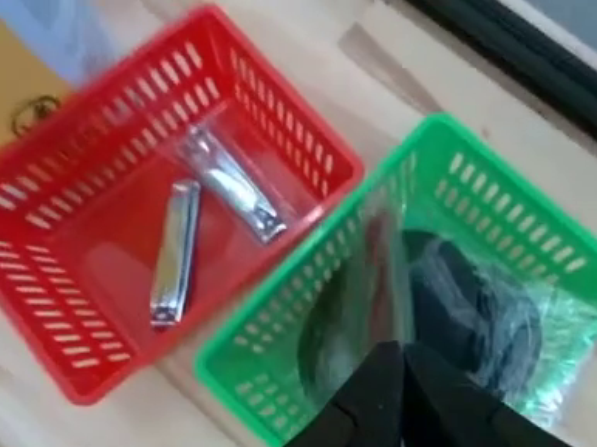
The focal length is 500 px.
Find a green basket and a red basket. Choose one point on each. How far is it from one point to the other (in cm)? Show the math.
Green basket: at (467, 200), depth ≈ 24.6 cm
Red basket: at (51, 218), depth ≈ 25.6 cm
Gap across the image ≈ 21.1 cm
Depth gap = 25.6 - 24.6 = 1.0 cm
Straight-line distance = √(gap across the image² + depth gap²) = √(21.1² + 1.0²) = 21.1 cm
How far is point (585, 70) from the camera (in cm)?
26.1
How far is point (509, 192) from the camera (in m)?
0.22
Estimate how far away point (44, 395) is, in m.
0.25
